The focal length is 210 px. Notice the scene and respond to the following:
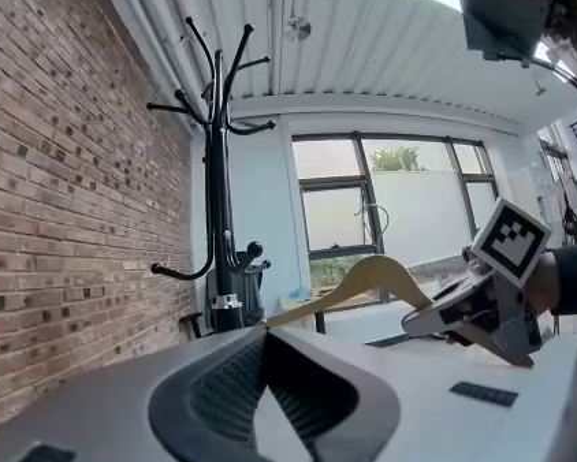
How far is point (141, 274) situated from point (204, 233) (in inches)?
38.81

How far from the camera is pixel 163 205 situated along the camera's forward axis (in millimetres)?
1355

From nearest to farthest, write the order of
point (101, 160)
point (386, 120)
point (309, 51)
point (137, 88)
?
point (101, 160), point (137, 88), point (309, 51), point (386, 120)

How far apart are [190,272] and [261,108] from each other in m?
1.92

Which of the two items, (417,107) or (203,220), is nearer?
(203,220)

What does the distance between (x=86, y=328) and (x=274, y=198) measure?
1.83 metres

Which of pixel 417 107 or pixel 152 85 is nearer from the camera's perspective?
pixel 152 85

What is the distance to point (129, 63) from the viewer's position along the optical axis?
2.721ft

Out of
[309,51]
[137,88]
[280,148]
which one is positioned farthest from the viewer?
[280,148]

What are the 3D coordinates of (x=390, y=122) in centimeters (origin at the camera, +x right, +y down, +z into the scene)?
(137.9, -143.5, 245.5)

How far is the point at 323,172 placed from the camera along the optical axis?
2.52 meters

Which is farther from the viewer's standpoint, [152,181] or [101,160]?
[152,181]

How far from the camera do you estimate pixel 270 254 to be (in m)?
2.01

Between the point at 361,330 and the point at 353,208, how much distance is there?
1.41 meters

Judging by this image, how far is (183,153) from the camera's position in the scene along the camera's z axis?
182.2 centimetres

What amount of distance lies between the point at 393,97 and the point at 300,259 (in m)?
2.42

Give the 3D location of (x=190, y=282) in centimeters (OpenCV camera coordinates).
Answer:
(-91.6, 49.0, 177.8)

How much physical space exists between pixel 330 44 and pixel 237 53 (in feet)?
6.22

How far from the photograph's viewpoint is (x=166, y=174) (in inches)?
55.91

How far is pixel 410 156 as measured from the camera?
271.9 cm

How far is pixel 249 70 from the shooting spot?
68.65 inches

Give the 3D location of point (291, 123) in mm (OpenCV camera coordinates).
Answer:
(59, -1283, 2304)

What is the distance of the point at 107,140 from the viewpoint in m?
0.74
